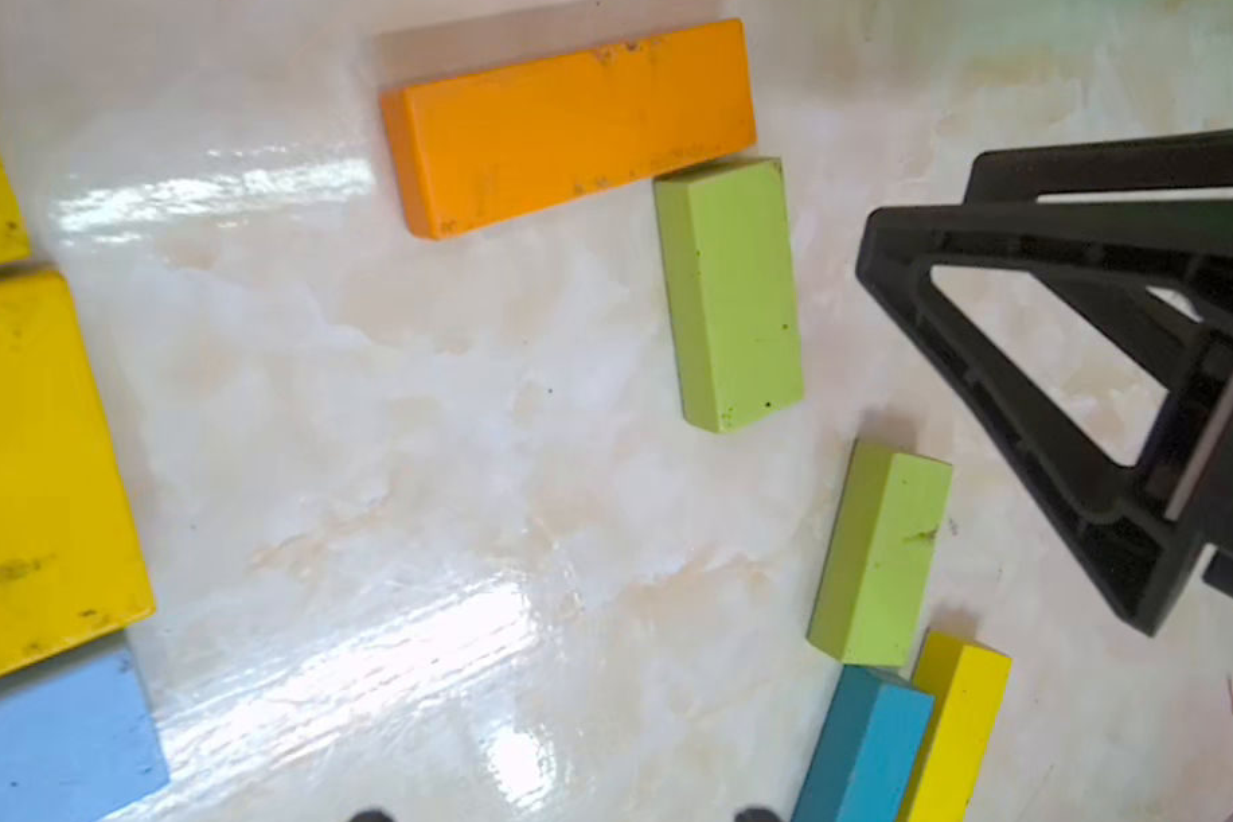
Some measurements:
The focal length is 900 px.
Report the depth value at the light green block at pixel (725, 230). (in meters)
Depth: 0.214 m.
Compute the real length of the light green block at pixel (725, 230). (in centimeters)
Around 6.0 cm, longest side.
